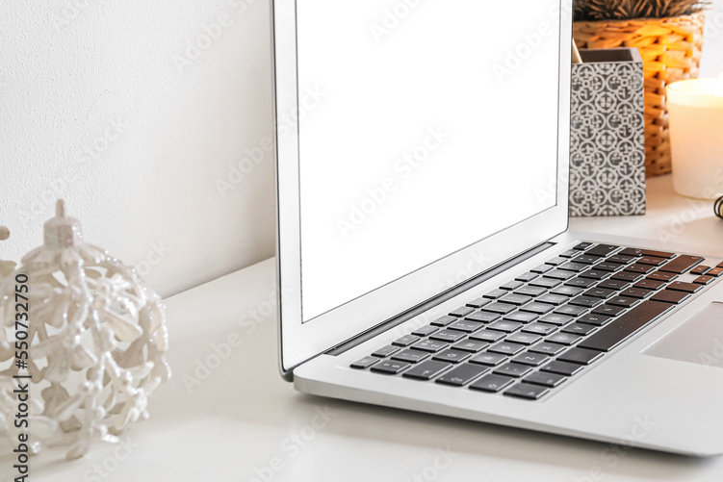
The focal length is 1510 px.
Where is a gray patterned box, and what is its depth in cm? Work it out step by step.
Location: (606, 139)
Edge pixels: (606, 214), (608, 62)
Size in the image = √((608 - 606)² + (214 - 62)²) = 152 px
Real size ≈ 10.2 cm
Depth = focal length × real size / size in the image = 1510 × 10.2 / 152 = 101.3 cm
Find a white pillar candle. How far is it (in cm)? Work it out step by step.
Location: (716, 135)
Edge pixels: (712, 198), (720, 77)
Size in the image = √((720 - 712)² + (198 - 77)²) = 121 px
Real size ≈ 8.5 cm
Depth = focal length × real size / size in the image = 1510 × 8.5 / 121 = 106.1 cm
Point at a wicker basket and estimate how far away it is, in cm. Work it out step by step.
Location: (659, 66)
Edge pixels: (644, 20), (671, 170)
Size in the image = √((671 - 644)² + (170 - 20)²) = 152 px
Real size ≈ 11.3 cm
Depth = focal length × real size / size in the image = 1510 × 11.3 / 152 = 112.3 cm
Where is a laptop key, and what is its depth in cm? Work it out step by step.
Location: (625, 325)
Edge pixels: (580, 347), (667, 302)
Size in the image = √((667 - 580)² + (347 - 302)²) = 98 px
Real size ≈ 5.0 cm
Depth = focal length × real size / size in the image = 1510 × 5.0 / 98 = 77.0 cm
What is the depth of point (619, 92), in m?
1.011
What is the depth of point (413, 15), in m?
0.797
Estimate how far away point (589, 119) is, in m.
1.014
